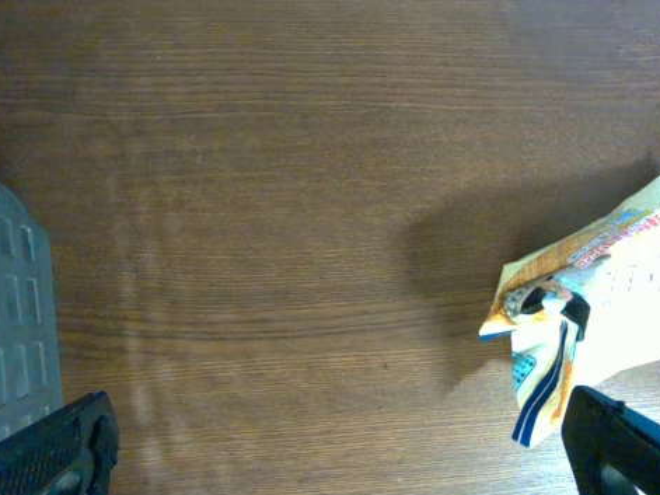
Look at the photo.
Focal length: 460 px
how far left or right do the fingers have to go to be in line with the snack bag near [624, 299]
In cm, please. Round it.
Right: 19 cm.
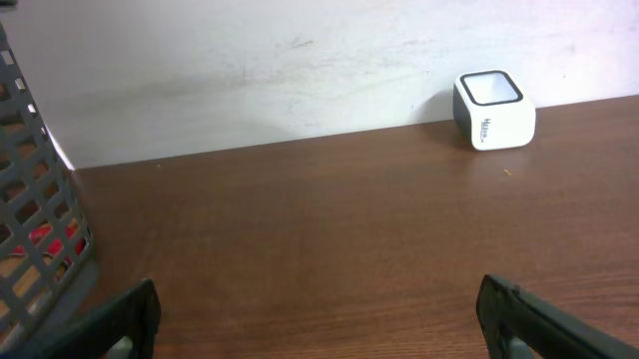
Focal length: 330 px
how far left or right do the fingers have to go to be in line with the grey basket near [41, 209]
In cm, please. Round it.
Left: 26 cm.
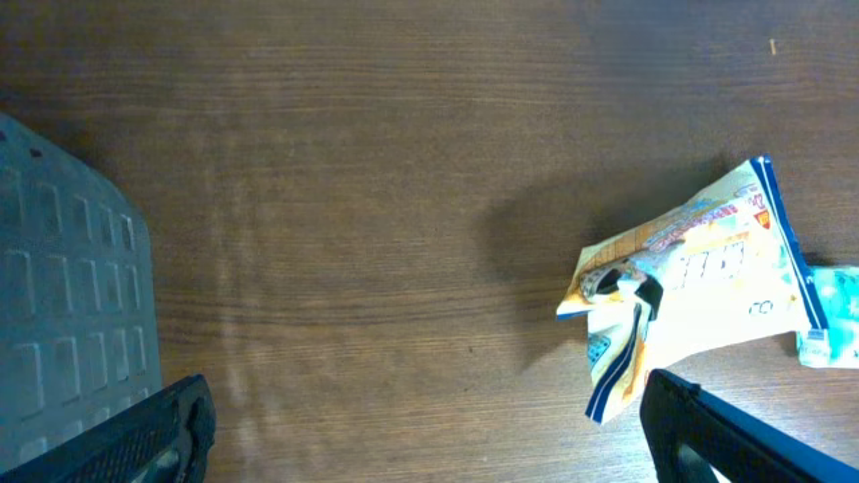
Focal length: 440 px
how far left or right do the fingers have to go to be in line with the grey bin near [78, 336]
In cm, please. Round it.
Left: 17 cm.
